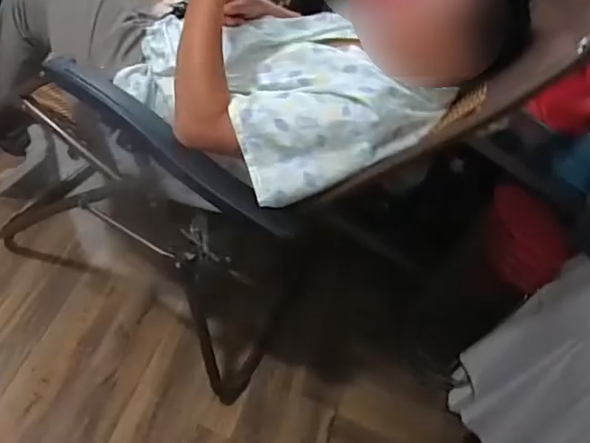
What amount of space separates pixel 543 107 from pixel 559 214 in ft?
1.08

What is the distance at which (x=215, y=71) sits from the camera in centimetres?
83.8

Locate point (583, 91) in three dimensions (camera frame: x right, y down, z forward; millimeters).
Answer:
(895, -372, 1476)

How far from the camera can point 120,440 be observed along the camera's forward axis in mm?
1067

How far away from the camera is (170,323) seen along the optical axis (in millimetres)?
1342

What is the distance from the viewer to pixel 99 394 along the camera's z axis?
112.0 cm

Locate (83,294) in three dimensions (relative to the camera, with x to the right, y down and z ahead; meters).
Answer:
(-0.512, 0.183, 1.280)

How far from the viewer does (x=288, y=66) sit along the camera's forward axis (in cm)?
94.2

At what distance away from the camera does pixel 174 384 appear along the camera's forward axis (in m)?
1.23

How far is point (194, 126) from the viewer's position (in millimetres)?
848

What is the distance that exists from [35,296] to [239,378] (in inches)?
21.23

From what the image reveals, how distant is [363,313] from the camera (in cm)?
159.0

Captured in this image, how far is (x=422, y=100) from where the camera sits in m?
0.94

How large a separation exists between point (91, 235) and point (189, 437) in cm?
61.4

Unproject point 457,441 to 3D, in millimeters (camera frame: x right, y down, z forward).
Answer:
(508, 622, 1491)

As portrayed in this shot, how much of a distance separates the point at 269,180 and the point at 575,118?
113.3cm
